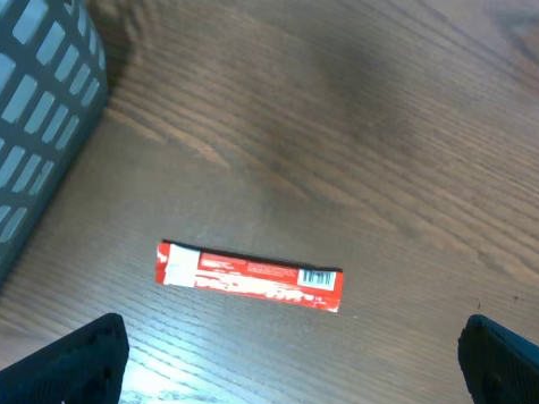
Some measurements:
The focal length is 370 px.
Prompt: Where does the thin red foil packet at (x=193, y=267) sit laterally compared with the fingertips? Answer in a sentence.
Response: That's 8.2cm left.

Prompt: Along the approach direction, how far must the gripper still advance to reach the thin red foil packet at (x=193, y=267)? Tell me briefly.
Response: 18.6cm.

Prompt: What's the planar correction from the current tool axis to the grey plastic lattice basket at (x=17, y=78)? Tell me briefly.
Response: Approximately 14.6cm left and 4.7cm up.

Prompt: What is the distance between the camera and the grey plastic lattice basket at (x=17, y=78)? Tell me briefly.
Response: 19.5cm from the camera.

